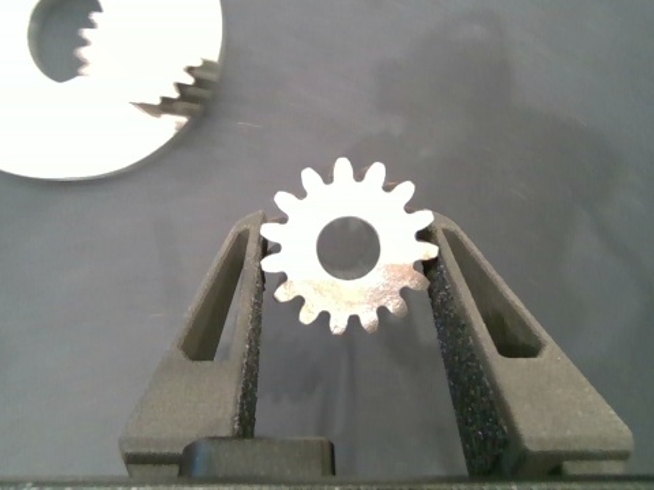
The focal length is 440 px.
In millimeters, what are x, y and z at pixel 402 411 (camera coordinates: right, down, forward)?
(33, 74, 197)

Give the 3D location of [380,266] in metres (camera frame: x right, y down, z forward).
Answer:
(0.012, 0.005, 0.104)

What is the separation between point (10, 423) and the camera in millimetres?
197

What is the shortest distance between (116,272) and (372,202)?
147mm

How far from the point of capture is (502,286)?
92mm

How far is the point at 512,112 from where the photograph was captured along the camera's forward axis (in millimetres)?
202

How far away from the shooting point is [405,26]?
20.4 centimetres

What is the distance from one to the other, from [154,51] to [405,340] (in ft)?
0.523

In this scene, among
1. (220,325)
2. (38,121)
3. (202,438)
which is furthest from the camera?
(38,121)

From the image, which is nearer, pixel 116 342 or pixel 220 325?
pixel 220 325

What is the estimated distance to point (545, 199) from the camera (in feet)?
0.657

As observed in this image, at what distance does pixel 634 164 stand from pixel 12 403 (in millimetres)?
303

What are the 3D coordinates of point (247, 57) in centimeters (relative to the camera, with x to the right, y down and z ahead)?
(-3.7, -8.7, 20.3)

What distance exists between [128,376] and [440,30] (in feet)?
0.700

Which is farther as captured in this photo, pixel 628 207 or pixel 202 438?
pixel 628 207

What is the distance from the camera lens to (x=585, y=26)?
20.4 cm

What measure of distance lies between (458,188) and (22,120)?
199mm

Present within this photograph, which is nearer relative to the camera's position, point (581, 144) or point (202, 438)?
point (202, 438)

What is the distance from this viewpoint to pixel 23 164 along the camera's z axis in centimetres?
19.1

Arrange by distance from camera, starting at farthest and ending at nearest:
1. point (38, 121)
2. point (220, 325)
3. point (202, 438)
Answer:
point (38, 121)
point (220, 325)
point (202, 438)

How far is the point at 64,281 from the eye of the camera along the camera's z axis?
200 mm

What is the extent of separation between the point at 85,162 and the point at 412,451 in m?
0.194

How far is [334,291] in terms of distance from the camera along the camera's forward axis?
104mm
